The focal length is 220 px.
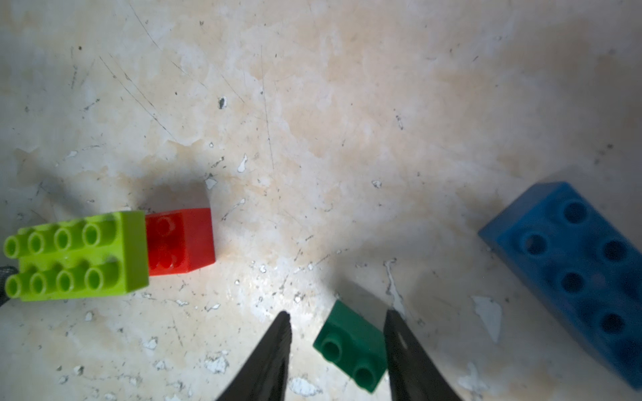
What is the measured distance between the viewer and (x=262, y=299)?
12.7 cm

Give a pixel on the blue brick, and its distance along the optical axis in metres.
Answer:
[573, 264], 0.080 metres

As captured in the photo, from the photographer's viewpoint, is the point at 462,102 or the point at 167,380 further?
the point at 167,380

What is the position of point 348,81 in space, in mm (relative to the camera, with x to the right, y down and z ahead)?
(9, -56, 119)

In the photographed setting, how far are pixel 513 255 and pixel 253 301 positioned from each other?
0.126 metres

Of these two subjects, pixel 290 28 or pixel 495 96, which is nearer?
pixel 495 96

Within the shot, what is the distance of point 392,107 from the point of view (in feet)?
0.373

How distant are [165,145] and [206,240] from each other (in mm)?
66

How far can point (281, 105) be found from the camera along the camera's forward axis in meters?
0.127

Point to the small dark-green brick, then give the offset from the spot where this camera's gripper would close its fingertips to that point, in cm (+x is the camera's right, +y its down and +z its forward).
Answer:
[350,351], offset (0.8, 1.1, 0.0)

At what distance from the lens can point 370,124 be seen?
4.56 inches

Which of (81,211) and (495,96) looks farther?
(81,211)

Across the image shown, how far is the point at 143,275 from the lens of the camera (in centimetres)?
9.6

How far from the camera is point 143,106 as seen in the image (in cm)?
15.0

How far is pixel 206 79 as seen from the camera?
13.9cm

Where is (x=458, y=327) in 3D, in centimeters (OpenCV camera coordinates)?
(5.9, 5.8, 10.5)

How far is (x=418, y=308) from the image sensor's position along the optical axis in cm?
10.9

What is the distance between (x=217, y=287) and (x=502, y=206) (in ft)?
0.511

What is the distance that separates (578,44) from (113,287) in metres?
0.216
